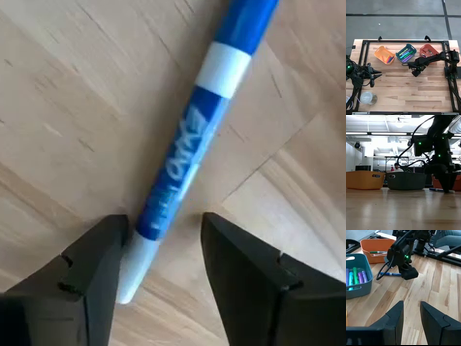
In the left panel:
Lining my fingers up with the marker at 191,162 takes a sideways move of 0.6 centimetres right.
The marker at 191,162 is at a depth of 9.0 centimetres.
